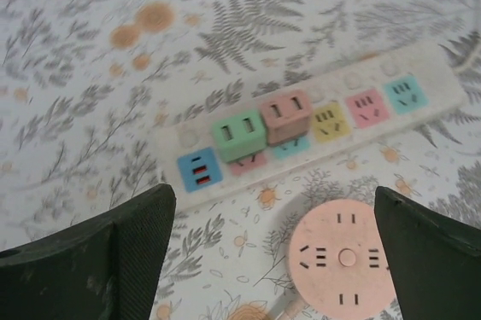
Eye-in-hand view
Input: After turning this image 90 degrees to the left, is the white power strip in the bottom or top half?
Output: top
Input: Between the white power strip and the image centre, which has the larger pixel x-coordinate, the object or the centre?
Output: the object
